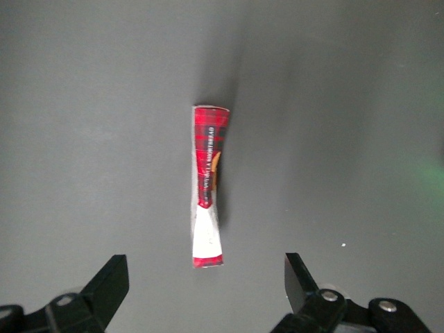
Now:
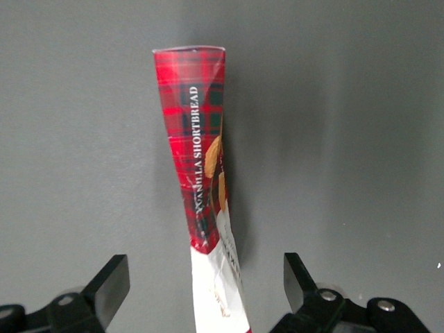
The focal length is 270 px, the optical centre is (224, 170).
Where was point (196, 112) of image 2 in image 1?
[211, 139]
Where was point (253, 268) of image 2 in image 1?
[226, 231]
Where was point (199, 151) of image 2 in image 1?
[210, 158]
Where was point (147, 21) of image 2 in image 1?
[183, 72]
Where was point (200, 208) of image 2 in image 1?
[207, 186]
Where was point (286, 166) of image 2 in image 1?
[255, 169]
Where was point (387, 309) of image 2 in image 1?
on the gripper
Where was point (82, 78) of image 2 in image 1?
[138, 101]
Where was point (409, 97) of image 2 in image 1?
[335, 136]
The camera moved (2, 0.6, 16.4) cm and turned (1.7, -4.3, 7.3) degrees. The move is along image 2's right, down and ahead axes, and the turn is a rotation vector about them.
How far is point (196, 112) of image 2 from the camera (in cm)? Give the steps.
Match in image 1: (211, 139)
Lens distortion: small
Without the rotation = (211, 139) rotated by (-1.7, 4.3, -7.3) degrees = (228, 148)
Parallax in y = 148 - 112 = 36 px
Pixels from centre = 148 - 170 = -22 px
Depth = (focal length * move down - pixels from centre * move ahead) / parallax = (270 * 0.6 - (-22) * 16.4) / 36 = (162 - (-360.8)) / 36 = 522.8 / 36 = 14.5 cm
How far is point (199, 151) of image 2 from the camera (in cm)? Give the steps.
Match in image 1: (210, 158)
Lens distortion: small
Without the rotation = (210, 158) rotated by (-1.7, 4.3, -7.3) degrees = (229, 167)
Parallax in x = 229 - 199 = 30 px
Pixels from centre = 229 - 224 = 5 px
Depth = (focal length * move right - pixels from centre * move ahead) / parallax = (270 * 2 - 5 * 16.4) / 30 = (540 - 82) / 30 = 458 / 30 = 15.3 cm
